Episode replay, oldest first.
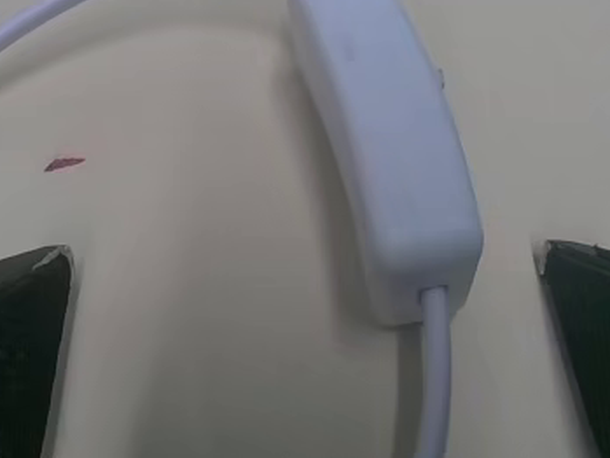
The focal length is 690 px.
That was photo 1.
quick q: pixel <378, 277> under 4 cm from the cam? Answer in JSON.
{"result": false}
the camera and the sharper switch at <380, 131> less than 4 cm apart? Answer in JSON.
{"result": false}
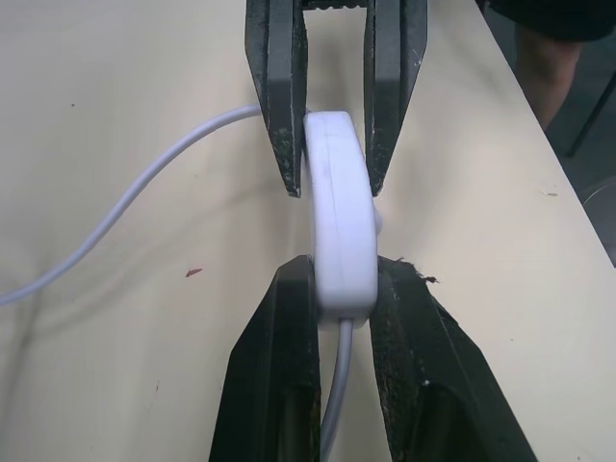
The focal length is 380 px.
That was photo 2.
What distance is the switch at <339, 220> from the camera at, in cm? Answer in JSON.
{"result_cm": 8.0}
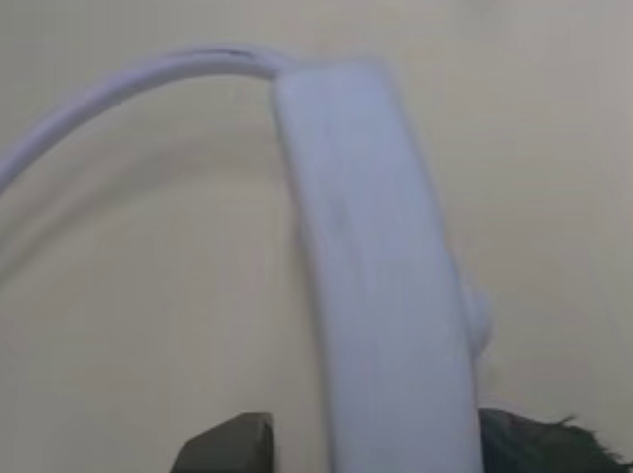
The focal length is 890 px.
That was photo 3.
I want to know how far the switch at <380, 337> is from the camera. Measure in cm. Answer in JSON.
{"result_cm": 8.3}
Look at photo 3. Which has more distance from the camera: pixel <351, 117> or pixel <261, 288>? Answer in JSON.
{"result": "pixel <261, 288>"}
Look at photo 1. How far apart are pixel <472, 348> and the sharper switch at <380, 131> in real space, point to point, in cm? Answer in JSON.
{"result_cm": 3.6}
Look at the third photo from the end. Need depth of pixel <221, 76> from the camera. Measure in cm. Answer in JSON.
{"result_cm": 13.1}
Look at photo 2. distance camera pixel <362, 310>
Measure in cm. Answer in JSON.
{"result_cm": 7.6}
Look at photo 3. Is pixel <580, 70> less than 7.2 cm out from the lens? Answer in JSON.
{"result": false}
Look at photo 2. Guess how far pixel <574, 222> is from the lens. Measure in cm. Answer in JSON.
{"result_cm": 15.4}
